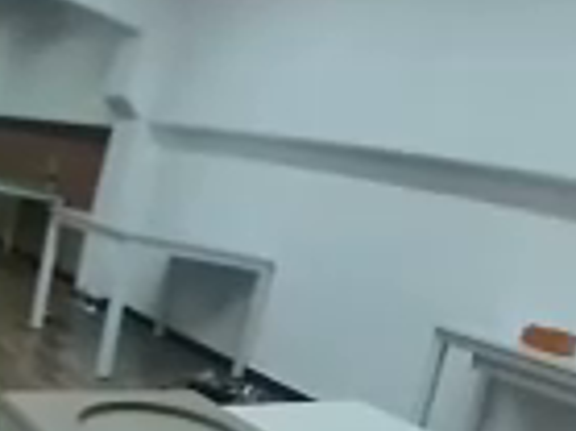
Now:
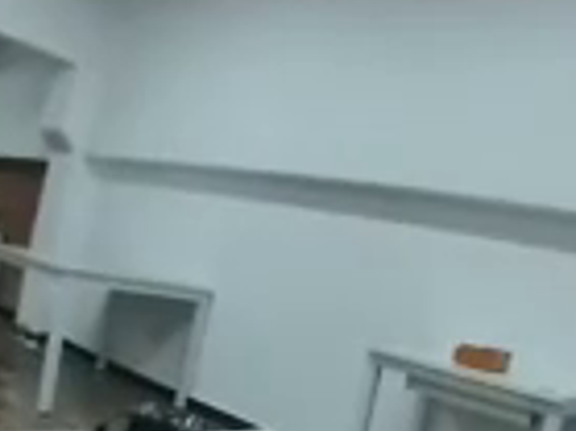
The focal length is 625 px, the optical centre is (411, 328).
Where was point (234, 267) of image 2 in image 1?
[298, 238]
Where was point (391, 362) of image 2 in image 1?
[458, 341]
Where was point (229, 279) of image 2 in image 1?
[293, 250]
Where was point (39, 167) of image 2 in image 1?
[103, 134]
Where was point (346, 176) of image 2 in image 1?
[415, 149]
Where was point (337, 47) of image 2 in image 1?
[410, 18]
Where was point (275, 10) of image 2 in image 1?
out of view
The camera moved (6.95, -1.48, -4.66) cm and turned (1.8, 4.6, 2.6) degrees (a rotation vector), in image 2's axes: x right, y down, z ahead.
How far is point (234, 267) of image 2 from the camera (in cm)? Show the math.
Match in image 1: (298, 238)
Lens distortion: small
Without the rotation = (298, 238) rotated by (-1.8, -4.6, -2.6) degrees = (242, 263)
Shift in x = 242 - 234 = 8 px, too small to triangulate
Depth: about 349.3 cm
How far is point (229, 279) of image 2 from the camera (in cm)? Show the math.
Match in image 1: (293, 250)
Lens distortion: small
Without the rotation = (293, 250) rotated by (-1.8, -4.6, -2.6) degrees = (238, 275)
Shift in x = 238 - 229 = 9 px, too small to triangulate
Depth: about 349.7 cm
